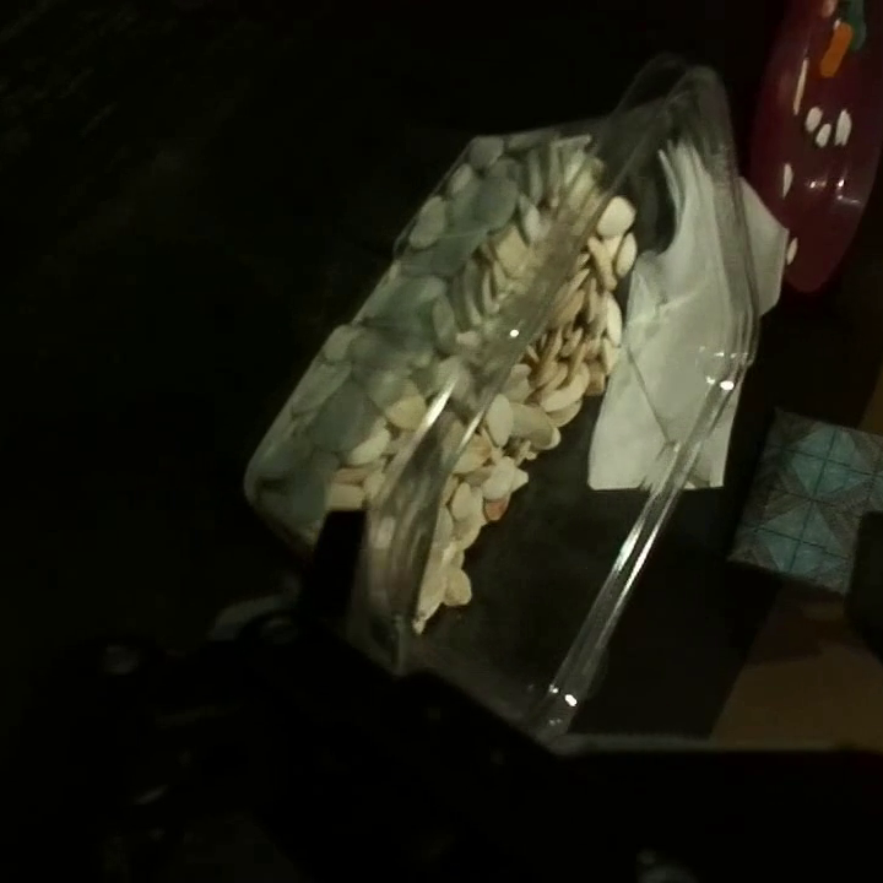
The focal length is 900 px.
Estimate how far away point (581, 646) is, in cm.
28.5
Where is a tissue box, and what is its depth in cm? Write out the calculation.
Position in the image: (841, 473)
Edges: (844, 590), (880, 437)
Span in the image = √((880 - 844)² + (590 - 437)²) = 157 px
True span ≈ 9.8 cm
Depth = focal length × true span / span in the image = 900 × 9.8 / 157 = 56.2 cm
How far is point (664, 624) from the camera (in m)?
0.53
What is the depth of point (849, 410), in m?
0.77
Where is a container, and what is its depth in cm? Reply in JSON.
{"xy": [536, 200], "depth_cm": 24.6}
